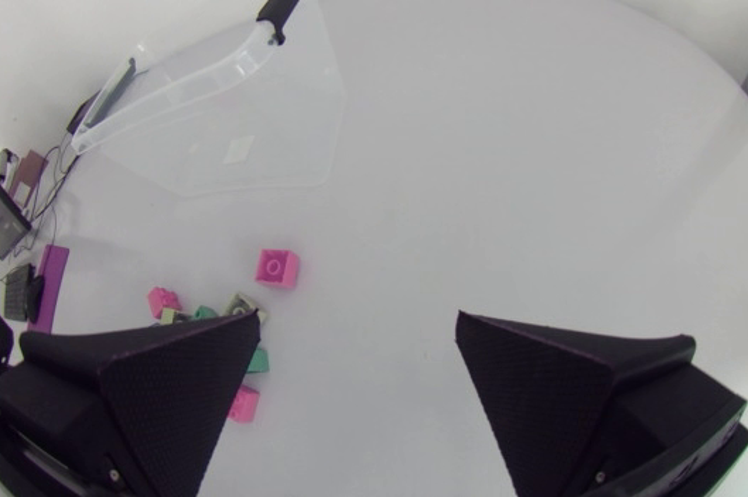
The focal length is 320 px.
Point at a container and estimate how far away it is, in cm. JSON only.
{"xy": [228, 115], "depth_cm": 21.0}
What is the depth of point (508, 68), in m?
0.32
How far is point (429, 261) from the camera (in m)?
0.26
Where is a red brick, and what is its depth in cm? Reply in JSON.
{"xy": [277, 266], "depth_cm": 27.9}
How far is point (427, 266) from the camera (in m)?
0.26
